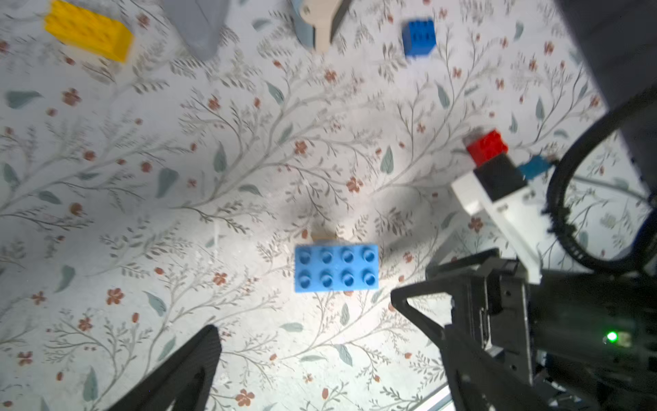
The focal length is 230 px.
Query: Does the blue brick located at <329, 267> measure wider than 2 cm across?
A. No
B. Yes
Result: B
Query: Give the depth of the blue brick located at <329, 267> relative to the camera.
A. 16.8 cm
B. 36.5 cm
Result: A
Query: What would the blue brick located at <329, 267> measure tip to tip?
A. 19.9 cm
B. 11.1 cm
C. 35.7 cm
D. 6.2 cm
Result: D
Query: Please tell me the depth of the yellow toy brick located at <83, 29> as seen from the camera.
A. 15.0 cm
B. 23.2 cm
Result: B
